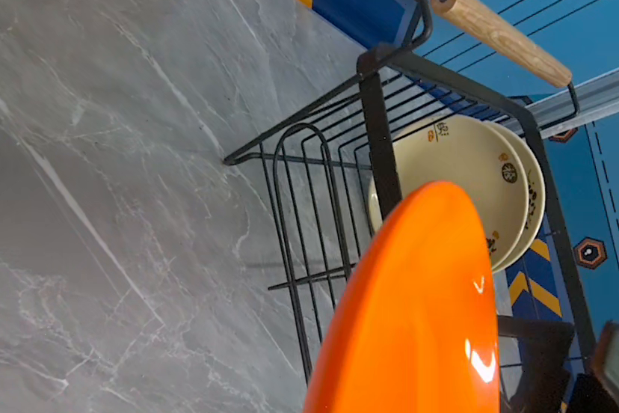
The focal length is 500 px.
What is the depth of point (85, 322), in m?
0.294
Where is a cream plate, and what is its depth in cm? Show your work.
Position in the image: (454, 150)
Edge pixels: (410, 130), (523, 223)
Span in pixels = √((523 − 410)² + (223 − 130)²) = 146 px
Actual span ≈ 13.4 cm
Depth = focal length × actual span ÷ span in pixels = 500 × 13.4 ÷ 146 = 45.9 cm
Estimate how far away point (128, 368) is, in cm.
30.6
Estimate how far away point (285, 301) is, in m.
0.416
